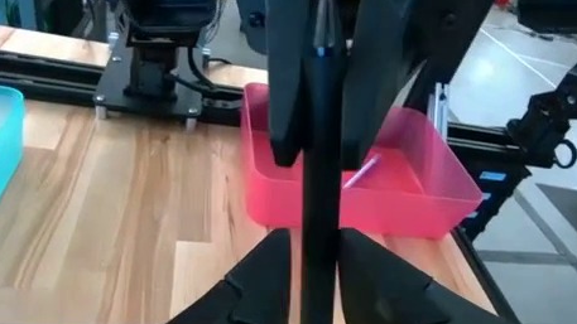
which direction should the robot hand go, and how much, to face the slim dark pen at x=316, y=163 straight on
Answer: Left 0.1 inches, then up 1.0 inches.
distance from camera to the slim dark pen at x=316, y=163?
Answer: 3.9 inches.
